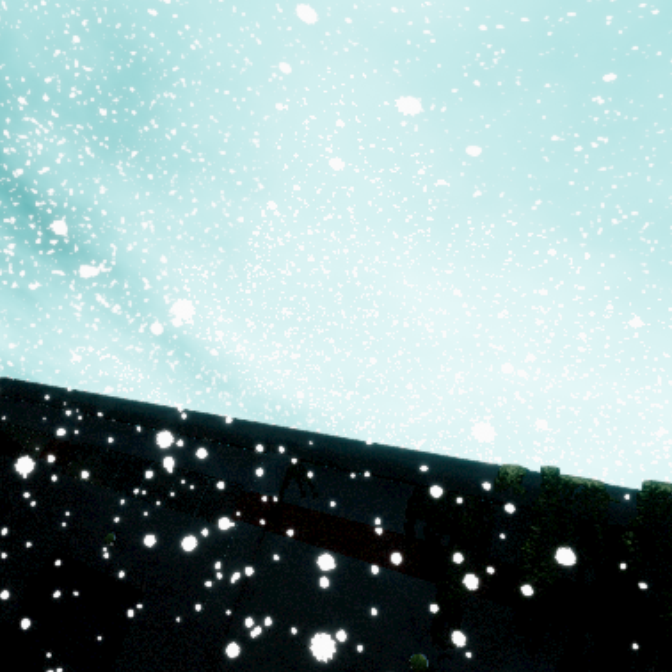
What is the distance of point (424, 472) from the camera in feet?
57.2

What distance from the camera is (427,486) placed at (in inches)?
677

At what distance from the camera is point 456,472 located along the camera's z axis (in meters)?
17.1

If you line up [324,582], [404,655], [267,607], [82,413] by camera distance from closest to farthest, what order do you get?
[324,582] < [404,655] < [267,607] < [82,413]

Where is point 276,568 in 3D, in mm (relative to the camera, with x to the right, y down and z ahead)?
(-1922, 6918, 17427)

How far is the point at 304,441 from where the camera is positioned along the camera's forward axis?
19457mm

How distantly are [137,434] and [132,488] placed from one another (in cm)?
228

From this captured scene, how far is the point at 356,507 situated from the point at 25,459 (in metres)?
14.1

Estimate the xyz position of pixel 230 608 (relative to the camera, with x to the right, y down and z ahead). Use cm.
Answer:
(-323, 798, 1692)

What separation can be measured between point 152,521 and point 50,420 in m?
9.02

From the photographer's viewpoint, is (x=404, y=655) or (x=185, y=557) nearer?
(x=404, y=655)

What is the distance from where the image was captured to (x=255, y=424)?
20.6m

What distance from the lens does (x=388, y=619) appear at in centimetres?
1562

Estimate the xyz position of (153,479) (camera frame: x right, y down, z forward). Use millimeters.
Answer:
(-7041, 5429, 21205)

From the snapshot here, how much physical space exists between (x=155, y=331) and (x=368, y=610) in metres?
12.3

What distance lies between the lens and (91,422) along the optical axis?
79.3ft

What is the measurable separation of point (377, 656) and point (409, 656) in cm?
81

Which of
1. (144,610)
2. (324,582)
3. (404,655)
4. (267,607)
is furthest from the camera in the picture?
(144,610)

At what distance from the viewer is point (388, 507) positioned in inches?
684

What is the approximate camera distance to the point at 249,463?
1998 cm

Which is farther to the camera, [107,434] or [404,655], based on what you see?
[107,434]

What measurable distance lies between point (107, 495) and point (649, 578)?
56.8 feet

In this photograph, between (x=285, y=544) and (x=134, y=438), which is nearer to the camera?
(x=285, y=544)
